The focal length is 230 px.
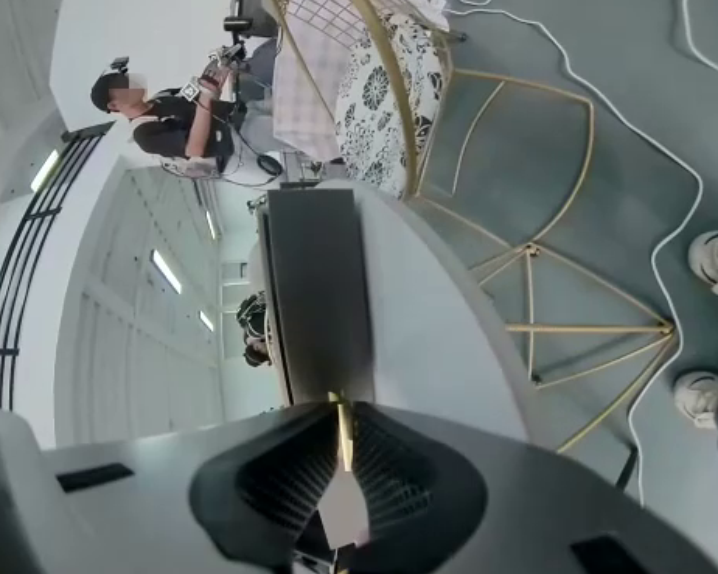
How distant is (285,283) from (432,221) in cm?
101.2

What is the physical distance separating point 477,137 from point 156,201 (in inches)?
170.26

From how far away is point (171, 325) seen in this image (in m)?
3.457

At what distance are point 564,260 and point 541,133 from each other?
1.194ft

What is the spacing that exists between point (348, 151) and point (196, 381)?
533.6cm

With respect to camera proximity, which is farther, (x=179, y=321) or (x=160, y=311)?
(x=179, y=321)

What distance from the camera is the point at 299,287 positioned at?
124 mm

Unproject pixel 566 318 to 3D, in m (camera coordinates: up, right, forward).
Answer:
(-0.085, 0.574, 0.529)

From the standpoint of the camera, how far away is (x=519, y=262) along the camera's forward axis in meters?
0.654

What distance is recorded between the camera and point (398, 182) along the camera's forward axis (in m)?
0.383

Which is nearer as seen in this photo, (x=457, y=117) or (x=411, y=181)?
(x=411, y=181)

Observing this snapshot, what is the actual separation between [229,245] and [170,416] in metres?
4.236

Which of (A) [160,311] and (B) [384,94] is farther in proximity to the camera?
(A) [160,311]

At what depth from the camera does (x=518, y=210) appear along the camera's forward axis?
63.4 cm

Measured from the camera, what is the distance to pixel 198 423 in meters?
3.665

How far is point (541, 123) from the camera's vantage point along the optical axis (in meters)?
0.489

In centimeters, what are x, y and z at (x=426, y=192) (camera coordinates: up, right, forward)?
(42.9, 30.8, 100.4)

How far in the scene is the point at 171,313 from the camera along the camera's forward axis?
352.4 centimetres

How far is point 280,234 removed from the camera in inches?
4.66

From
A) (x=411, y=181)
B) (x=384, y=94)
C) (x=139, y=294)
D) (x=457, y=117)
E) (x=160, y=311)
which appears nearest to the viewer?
(x=411, y=181)

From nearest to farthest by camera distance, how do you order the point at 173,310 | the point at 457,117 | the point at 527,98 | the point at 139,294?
the point at 527,98
the point at 457,117
the point at 139,294
the point at 173,310

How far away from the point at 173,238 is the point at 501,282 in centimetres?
522.9

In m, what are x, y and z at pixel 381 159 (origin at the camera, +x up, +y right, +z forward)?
(0.276, 0.050, 0.472)
